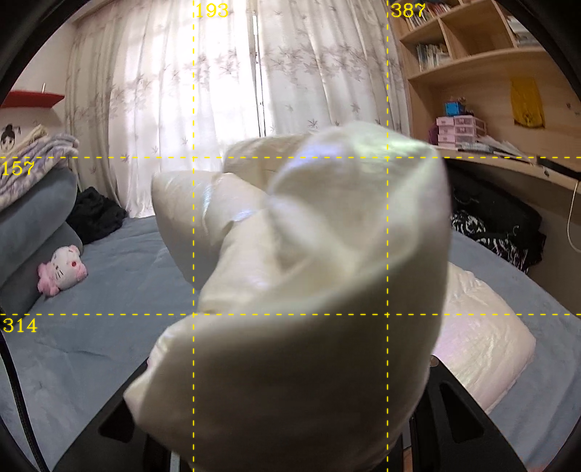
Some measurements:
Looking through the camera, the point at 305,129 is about one hundred sixteen centimetres away.
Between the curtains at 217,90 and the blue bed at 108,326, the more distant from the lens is the curtains.
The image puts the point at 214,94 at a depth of one hundred two centimetres.
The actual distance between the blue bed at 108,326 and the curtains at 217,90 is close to one hundred twenty-seven centimetres.
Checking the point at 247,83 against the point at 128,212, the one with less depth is the point at 247,83.
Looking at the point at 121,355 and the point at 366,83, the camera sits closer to the point at 121,355.
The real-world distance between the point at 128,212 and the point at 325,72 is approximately one hundred fifty centimetres.
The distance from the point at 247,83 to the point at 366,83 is sixty-nine centimetres.
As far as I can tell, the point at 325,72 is one hundred one centimetres from the camera.
